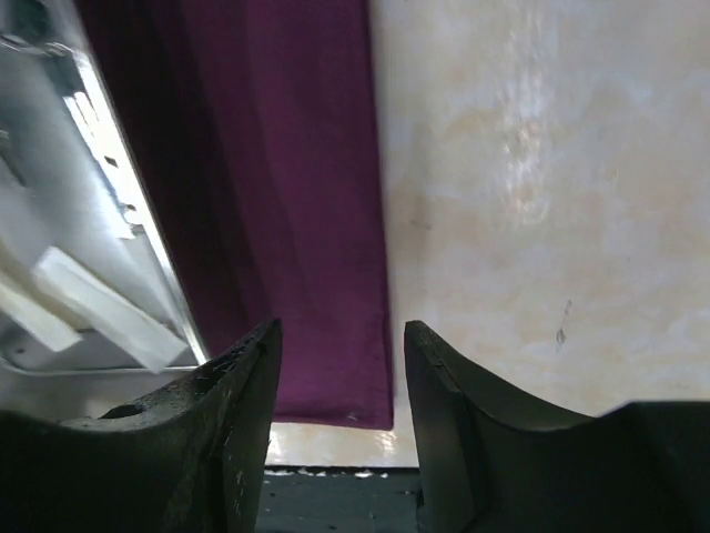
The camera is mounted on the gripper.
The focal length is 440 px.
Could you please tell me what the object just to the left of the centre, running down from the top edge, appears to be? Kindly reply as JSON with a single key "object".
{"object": "folded cloth"}

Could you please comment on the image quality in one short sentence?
The image is rather soft and slightly blurry, with bright reflections on the shiny surfaces.

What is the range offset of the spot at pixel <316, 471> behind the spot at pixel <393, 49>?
Measured from the camera, the spot at pixel <316, 471> sits behind the spot at pixel <393, 49> by 108mm.

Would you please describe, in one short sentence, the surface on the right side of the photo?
It is a glossy, cream-coloured surface with a mottled, marble-like pattern.

